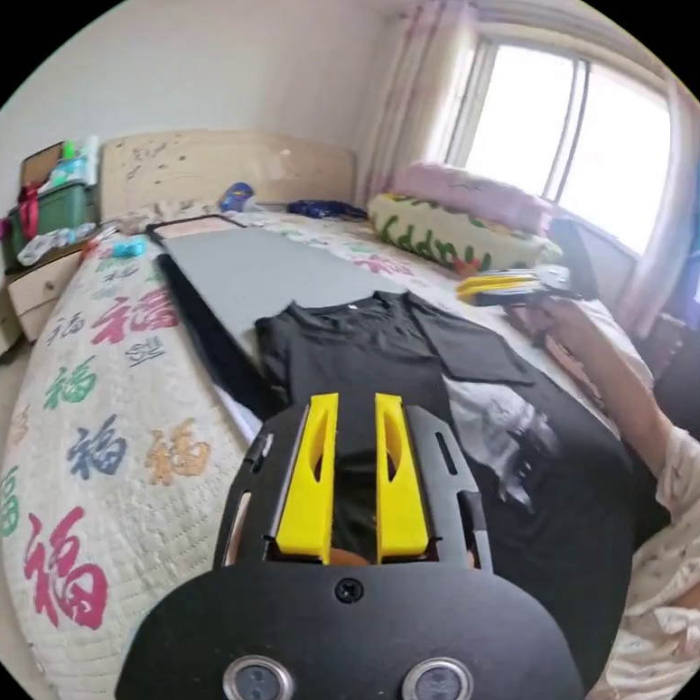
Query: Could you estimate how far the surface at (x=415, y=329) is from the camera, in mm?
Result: 969
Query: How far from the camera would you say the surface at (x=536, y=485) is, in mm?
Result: 457
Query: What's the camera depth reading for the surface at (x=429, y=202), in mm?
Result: 2482
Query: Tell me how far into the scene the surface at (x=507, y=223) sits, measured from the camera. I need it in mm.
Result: 1999
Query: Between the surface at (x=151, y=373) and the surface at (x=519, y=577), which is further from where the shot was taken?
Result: surface at (x=151, y=373)
